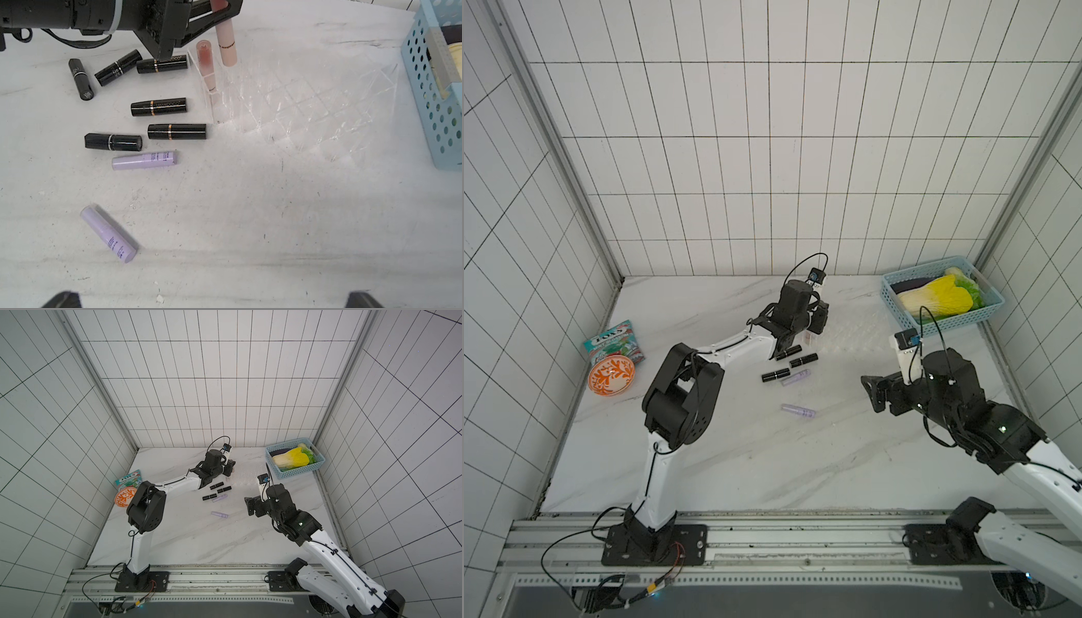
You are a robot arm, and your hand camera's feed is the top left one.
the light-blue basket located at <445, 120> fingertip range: 35.1 centimeters.
